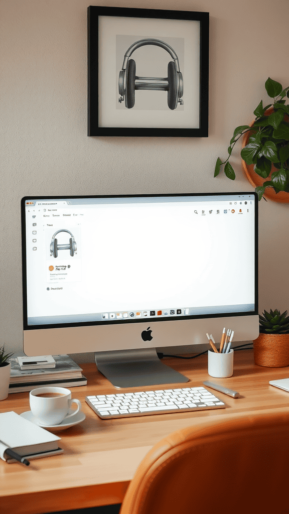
> I need to know if the white keyboard near 153,402 is closer than 0.7 m to the camera.
nope
> I need to know if the coffee cup near 52,404 is closer than 1 m to the camera.
nope
> I need to know if the white ceramic cup with pencil near 221,356 is closer than 0.9 m to the camera.
nope
> I need to know if the imac computer near 137,276 is closer than 4.5 m to the camera.
yep
